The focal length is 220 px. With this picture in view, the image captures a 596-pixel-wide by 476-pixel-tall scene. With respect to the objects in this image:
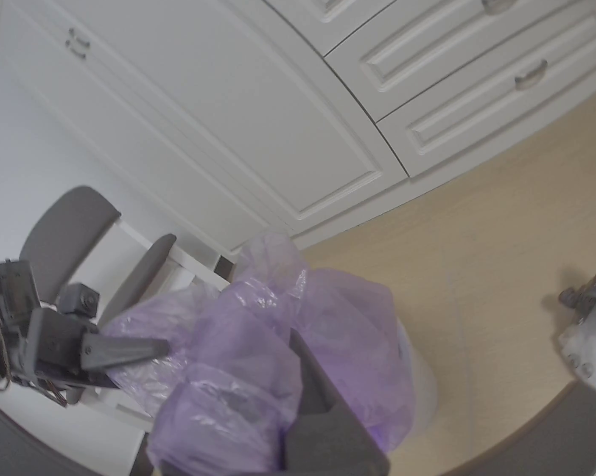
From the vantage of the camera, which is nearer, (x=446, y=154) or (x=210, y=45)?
(x=210, y=45)

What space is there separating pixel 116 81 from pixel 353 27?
0.640 metres

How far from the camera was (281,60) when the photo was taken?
1.215 ft

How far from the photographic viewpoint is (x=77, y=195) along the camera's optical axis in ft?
1.568

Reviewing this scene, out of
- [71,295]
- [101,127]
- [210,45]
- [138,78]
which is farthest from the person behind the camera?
[101,127]

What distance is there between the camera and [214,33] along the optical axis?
0.326m

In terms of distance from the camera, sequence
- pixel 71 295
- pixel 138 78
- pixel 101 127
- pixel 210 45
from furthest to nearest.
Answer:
pixel 101 127 → pixel 138 78 → pixel 210 45 → pixel 71 295

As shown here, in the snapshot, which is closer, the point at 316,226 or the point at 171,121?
the point at 171,121

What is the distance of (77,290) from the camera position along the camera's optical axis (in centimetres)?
13.8

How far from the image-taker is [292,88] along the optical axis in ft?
1.364

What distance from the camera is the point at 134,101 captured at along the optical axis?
1.467 ft

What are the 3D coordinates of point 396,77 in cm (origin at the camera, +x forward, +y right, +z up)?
(36.3, 21.2, 31.8)

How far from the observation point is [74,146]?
0.556 meters

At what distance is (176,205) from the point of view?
0.753 m

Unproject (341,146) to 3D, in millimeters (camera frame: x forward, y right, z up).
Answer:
(507, 110, 220)

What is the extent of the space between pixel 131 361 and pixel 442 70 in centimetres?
62.7

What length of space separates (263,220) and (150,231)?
53.5 cm

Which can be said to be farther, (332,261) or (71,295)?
(332,261)

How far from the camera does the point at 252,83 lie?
0.413m

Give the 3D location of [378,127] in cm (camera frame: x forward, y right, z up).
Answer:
(45.5, 18.9, 24.7)

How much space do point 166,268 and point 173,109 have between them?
16.73 inches

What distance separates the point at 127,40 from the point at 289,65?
0.437 m

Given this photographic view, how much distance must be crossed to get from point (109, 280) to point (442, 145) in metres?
1.191
